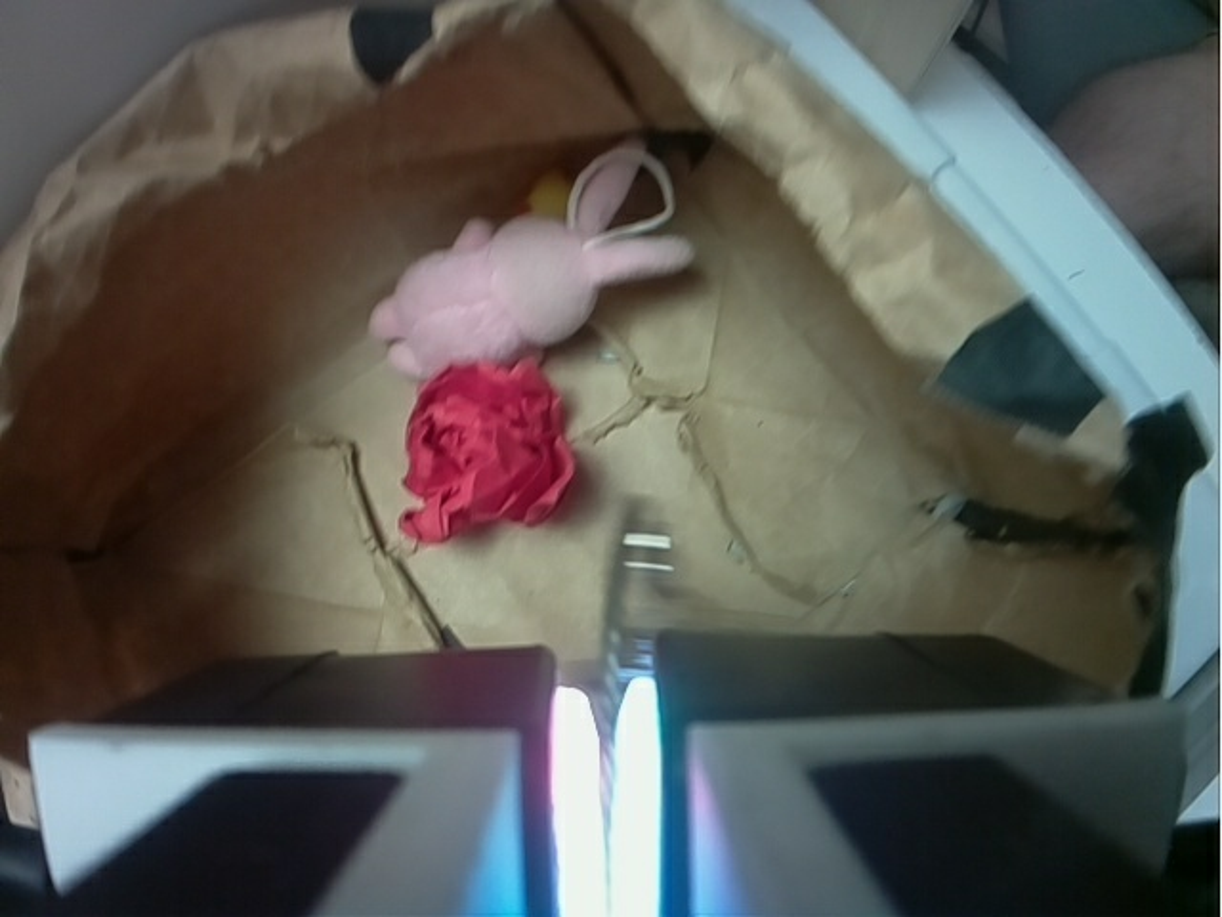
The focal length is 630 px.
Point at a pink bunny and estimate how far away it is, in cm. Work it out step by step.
Pixel: (493, 297)
Opposite edges: (504, 224), (561, 339)
Size in the image = √((561 − 504)² + (339 − 224)²) = 128 px
Real size ≈ 3.8 cm
Distance = focal length × real size / size in the image = 630 × 3.8 / 128 = 18.7 cm
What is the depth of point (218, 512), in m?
0.215
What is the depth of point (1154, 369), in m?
0.202
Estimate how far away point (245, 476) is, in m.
0.216
